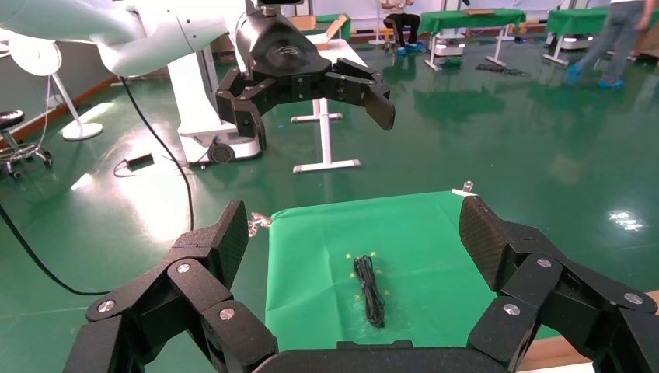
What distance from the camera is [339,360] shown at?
6.7 centimetres

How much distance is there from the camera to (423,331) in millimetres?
634

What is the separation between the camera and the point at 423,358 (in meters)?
0.067

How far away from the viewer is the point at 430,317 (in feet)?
2.162

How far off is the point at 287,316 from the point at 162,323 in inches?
24.08

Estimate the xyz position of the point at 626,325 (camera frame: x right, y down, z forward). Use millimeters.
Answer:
(70, 32, 79)

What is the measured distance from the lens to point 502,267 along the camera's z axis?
0.116 metres

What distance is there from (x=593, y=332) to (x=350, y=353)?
0.072 metres

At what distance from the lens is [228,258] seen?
0.396 feet

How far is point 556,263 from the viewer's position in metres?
0.098

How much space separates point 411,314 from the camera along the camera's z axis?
2.180 ft

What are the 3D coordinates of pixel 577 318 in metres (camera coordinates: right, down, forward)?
(0.068, 0.036, 0.093)

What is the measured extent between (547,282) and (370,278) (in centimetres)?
65.3

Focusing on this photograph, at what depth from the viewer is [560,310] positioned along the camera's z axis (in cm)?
9.5

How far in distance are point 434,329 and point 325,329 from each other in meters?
0.205

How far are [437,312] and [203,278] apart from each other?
2.155 feet

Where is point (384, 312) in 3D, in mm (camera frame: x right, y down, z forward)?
(104, 242, 669)

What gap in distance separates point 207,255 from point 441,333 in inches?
24.71
